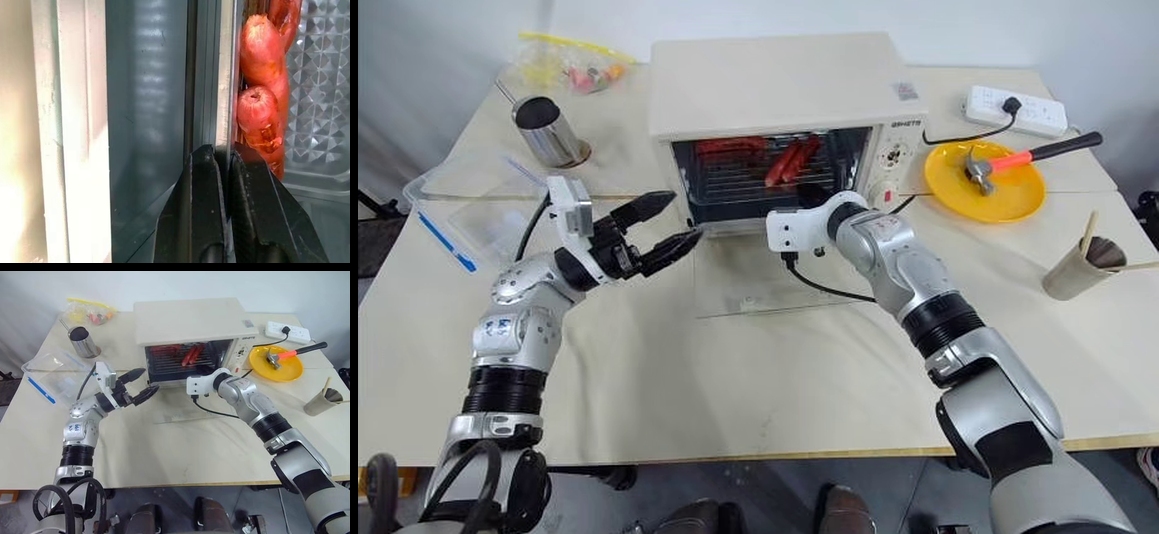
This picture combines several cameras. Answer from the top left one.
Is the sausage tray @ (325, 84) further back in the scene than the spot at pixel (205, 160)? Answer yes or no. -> yes
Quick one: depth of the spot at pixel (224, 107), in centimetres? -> 8.5 centimetres
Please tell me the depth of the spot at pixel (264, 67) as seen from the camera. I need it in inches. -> 3.6 inches
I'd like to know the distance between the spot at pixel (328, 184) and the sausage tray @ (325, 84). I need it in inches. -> 3.5 inches
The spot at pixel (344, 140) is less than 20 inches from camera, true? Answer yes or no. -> yes
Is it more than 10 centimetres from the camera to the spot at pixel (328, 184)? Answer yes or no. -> yes
